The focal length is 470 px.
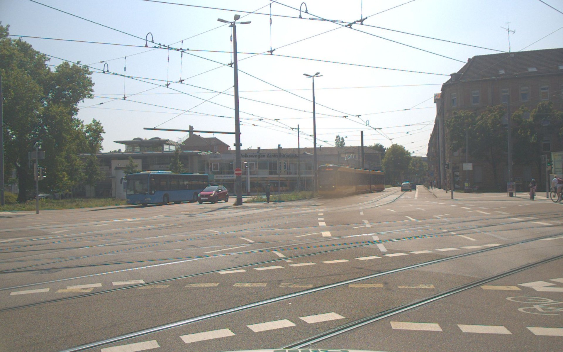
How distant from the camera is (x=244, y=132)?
119ft

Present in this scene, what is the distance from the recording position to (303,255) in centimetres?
1013

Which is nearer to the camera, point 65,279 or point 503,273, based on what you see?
point 503,273

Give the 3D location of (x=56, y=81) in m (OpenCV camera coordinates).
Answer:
(-28.28, -10.83, 58.40)

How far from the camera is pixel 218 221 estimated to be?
2045 cm

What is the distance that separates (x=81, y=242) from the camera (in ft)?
43.4

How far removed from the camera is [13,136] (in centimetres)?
5130

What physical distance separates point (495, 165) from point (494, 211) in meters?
44.5

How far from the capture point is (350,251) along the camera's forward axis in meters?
10.2

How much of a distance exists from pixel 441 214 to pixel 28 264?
16.2m

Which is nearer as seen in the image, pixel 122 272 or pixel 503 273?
pixel 503 273

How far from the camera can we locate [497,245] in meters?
10.7

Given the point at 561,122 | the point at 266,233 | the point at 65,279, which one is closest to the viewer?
the point at 65,279

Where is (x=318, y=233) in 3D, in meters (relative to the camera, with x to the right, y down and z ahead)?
(0.98, 1.71, 14.21)

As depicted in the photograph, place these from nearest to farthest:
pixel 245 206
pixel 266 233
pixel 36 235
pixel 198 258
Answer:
pixel 198 258 < pixel 266 233 < pixel 36 235 < pixel 245 206

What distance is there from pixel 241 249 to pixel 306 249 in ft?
4.93

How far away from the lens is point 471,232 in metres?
13.3

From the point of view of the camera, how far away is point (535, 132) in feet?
203

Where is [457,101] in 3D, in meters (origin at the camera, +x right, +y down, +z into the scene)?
(25.62, -10.18, 70.74)

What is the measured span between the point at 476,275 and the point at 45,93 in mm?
60934

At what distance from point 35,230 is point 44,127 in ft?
130

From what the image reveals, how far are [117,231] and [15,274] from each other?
814 centimetres
